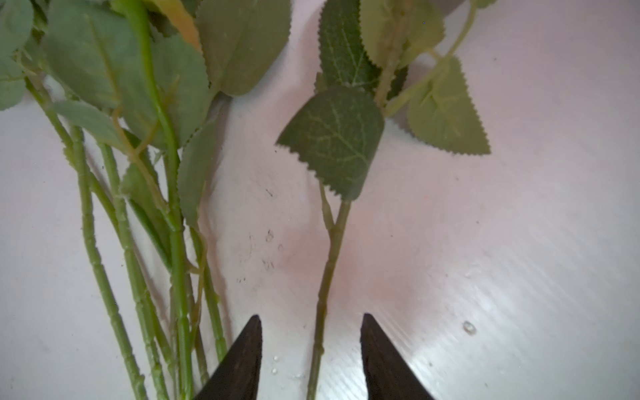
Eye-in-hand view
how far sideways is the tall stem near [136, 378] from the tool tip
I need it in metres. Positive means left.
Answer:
0.101
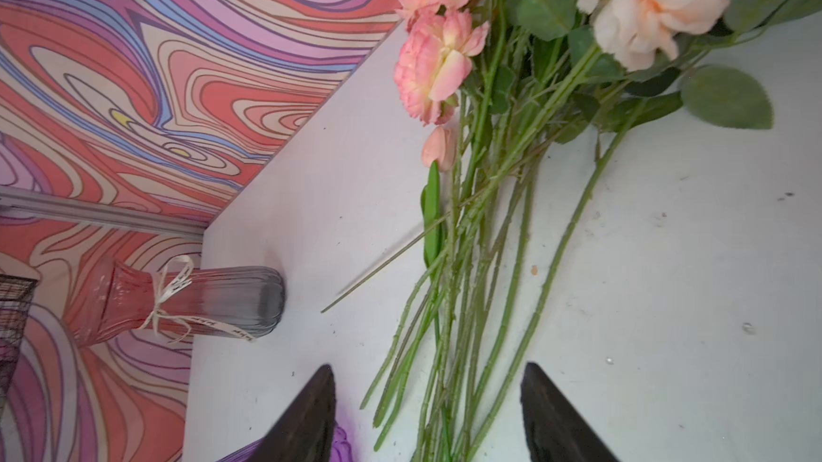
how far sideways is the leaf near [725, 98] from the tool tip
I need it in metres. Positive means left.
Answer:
-0.202
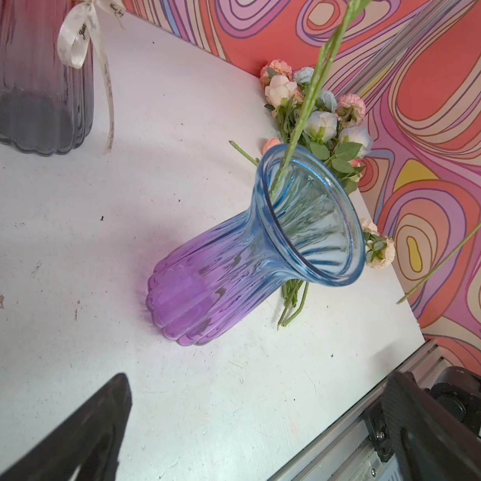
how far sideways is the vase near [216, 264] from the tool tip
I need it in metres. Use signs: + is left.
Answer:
0.031
